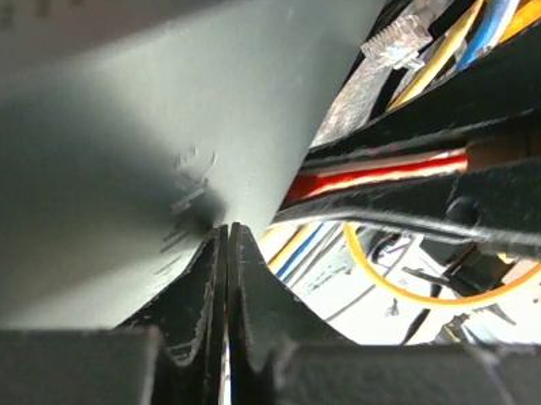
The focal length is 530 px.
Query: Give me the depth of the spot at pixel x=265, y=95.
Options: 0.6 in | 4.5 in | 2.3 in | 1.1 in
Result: 4.5 in
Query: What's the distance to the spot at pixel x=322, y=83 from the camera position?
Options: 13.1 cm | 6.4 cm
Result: 13.1 cm
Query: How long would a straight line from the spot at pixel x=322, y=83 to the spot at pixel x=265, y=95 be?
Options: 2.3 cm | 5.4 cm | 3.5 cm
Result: 2.3 cm
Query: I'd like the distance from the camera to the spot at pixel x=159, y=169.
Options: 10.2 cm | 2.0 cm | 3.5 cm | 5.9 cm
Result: 10.2 cm
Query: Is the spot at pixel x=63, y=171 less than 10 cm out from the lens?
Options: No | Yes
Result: Yes
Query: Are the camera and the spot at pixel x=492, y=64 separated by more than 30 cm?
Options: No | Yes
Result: No
